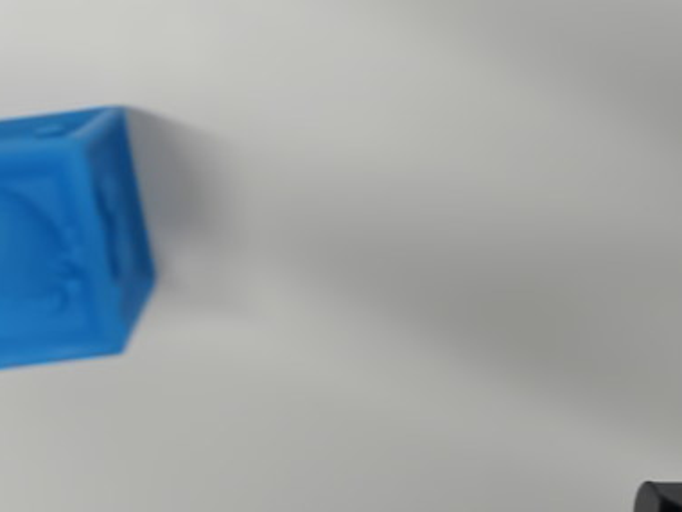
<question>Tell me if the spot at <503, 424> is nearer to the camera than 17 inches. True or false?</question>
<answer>True</answer>
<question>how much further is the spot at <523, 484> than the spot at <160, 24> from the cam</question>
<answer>1.7 inches</answer>
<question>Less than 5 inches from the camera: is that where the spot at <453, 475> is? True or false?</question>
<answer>False</answer>
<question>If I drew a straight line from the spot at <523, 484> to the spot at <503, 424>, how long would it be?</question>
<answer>0.8 inches</answer>
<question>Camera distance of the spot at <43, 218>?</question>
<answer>8.1 inches</answer>
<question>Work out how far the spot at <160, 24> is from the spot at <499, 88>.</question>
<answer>3.7 inches</answer>
